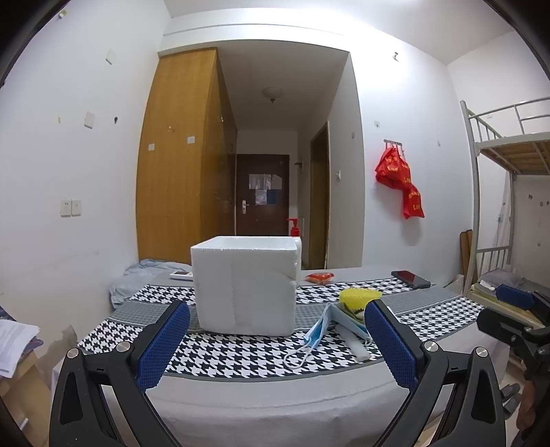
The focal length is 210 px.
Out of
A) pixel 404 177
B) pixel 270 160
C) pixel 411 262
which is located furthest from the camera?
pixel 270 160

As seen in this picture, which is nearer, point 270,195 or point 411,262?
point 411,262

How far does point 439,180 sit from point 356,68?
4.380 feet

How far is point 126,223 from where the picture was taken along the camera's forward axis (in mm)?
1325

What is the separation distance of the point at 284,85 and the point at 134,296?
275.0 cm

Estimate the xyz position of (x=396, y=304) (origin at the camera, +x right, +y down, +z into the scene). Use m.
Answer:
(0.298, 0.163, 0.449)

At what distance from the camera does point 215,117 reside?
1.765 metres

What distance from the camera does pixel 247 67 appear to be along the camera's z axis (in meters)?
1.754

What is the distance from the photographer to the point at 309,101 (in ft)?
8.443

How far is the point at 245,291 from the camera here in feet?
1.110

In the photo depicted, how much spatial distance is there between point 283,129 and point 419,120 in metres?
2.838

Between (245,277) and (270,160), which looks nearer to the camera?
(245,277)

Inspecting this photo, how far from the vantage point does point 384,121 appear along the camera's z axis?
1.447 m

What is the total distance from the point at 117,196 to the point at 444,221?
2877 mm

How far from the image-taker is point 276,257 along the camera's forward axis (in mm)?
331

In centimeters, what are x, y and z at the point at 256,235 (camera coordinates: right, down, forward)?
(-39.3, -7.9, 414.6)

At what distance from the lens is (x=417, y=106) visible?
4.764 ft

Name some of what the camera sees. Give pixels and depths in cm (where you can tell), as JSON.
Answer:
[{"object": "bunk bed", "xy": [509, 155]}, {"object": "white foam box", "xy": [245, 287], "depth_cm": 33.7}, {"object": "blue face mask", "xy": [321, 328], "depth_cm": 32.7}]
